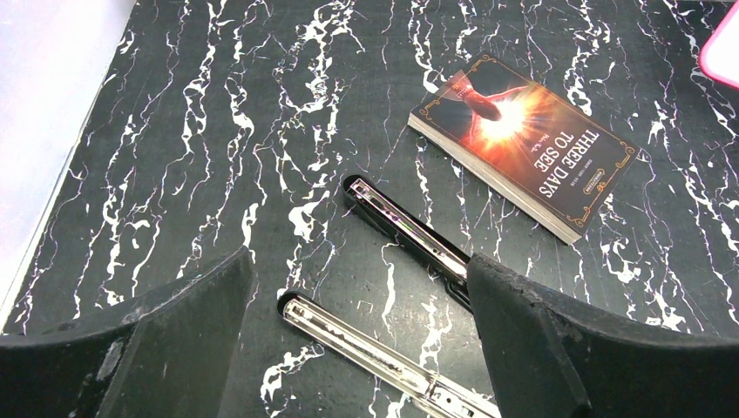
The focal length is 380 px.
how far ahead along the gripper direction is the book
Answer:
~235 mm.
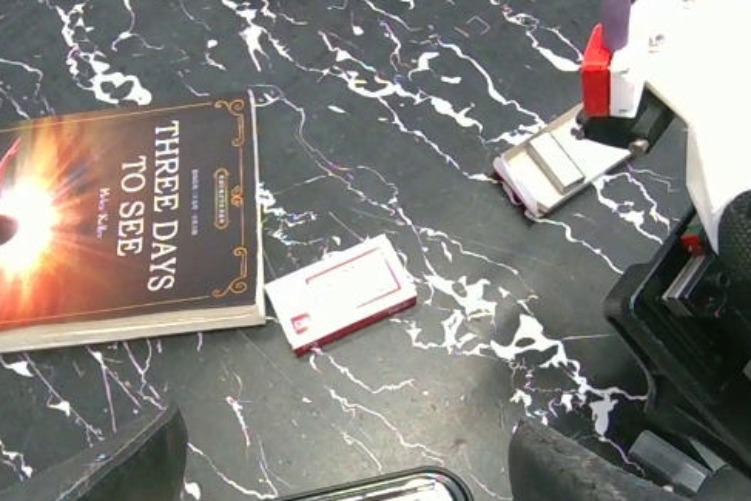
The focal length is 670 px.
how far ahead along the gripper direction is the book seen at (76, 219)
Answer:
~205 mm.
